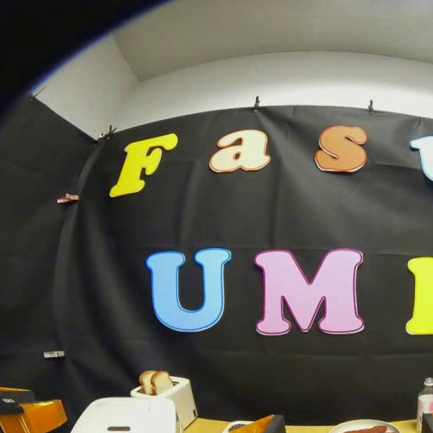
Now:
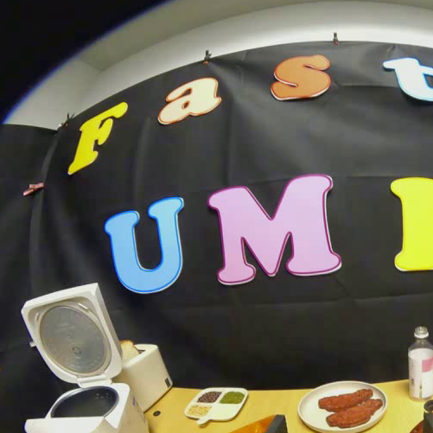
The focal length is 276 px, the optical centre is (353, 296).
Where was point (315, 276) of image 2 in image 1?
[342, 335]
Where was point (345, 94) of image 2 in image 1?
[377, 172]
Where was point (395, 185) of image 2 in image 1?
[411, 263]
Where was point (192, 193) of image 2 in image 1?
[239, 248]
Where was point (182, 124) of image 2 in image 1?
[233, 175]
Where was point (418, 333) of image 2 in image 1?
[427, 382]
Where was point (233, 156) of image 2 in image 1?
[279, 220]
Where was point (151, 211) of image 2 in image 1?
[198, 257]
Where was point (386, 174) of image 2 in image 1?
[405, 252]
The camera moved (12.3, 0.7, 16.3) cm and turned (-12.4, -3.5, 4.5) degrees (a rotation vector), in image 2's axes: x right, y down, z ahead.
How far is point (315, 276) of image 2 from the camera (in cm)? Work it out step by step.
In image 1: (342, 335)
Lens distortion: too large to triangulate
Estimated depth ≈ 75.0 cm
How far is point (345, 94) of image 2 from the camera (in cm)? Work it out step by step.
In image 1: (377, 172)
Lens distortion: too large to triangulate
Estimated depth ≈ 66.5 cm
